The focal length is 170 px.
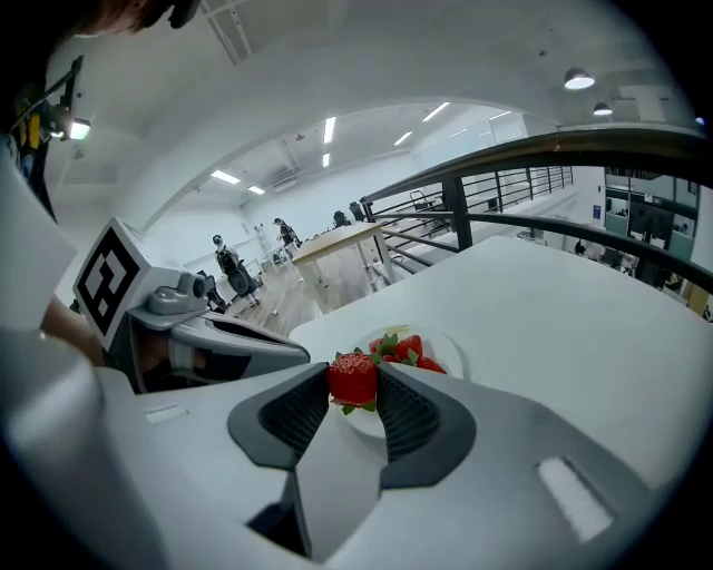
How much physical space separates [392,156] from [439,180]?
6.190 m

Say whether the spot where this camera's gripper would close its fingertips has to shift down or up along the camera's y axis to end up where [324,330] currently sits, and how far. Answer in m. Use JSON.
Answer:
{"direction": "down", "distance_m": 0.043}

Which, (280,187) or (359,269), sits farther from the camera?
(280,187)

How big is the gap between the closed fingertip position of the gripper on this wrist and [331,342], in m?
0.194

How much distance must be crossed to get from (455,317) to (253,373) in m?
0.258

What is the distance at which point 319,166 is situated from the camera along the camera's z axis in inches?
198.79

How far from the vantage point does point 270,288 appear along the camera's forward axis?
386.3cm

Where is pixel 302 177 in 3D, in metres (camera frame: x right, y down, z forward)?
(-1.818, -3.623, 5.099)

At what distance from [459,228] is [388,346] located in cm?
73.0

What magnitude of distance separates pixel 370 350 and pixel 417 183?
2.937 feet

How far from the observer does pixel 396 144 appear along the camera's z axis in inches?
194.80

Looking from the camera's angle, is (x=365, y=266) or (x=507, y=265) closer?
(x=507, y=265)

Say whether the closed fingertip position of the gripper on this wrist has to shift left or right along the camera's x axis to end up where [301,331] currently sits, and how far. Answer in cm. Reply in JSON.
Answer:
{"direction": "left", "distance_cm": 11.2}

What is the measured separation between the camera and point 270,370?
0.107 metres

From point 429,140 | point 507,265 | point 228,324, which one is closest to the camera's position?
point 228,324

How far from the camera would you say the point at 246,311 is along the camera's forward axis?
10.147 ft

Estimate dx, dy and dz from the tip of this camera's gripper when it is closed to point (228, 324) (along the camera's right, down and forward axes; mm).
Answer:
(-114, -13, 30)

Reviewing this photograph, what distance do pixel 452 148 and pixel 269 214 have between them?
676.3 centimetres

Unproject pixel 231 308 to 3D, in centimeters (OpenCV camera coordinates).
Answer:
(-310.1, 66.6, 361.4)

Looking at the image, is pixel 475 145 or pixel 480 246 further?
pixel 475 145

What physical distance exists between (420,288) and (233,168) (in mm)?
5561

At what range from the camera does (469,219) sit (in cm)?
60.9

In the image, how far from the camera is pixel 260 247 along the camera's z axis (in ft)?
19.297

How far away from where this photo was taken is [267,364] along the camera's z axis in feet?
0.348

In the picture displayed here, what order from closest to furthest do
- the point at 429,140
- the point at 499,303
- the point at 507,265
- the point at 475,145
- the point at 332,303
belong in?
the point at 499,303 < the point at 507,265 < the point at 332,303 < the point at 475,145 < the point at 429,140

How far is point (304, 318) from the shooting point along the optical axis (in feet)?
6.887

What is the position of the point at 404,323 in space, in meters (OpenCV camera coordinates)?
(0.081, 0.067, 0.264)
